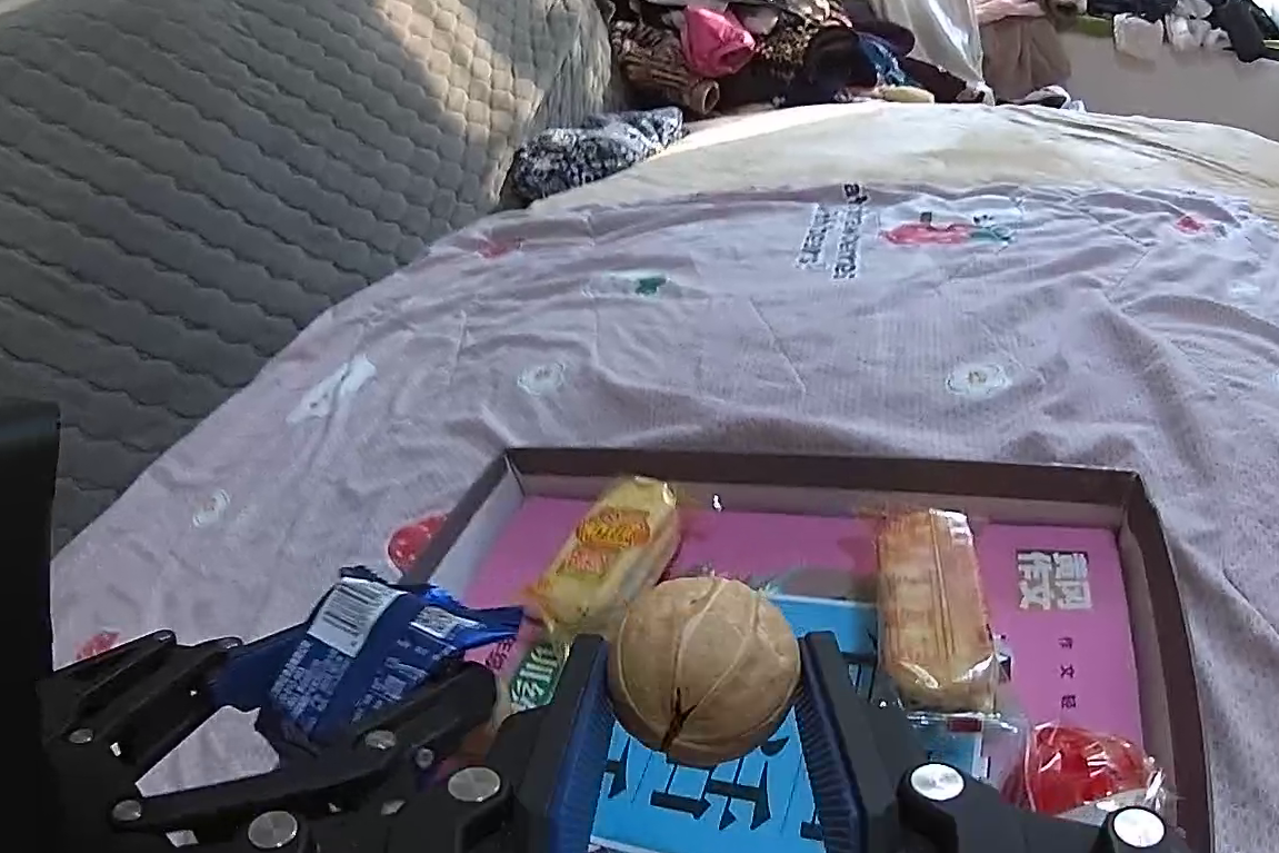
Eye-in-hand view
> What does the walnut measure across? (in cm)
3.1 centimetres.
> Looking at this photo, what's the depth of the walnut? (in cm)
10.3 centimetres.
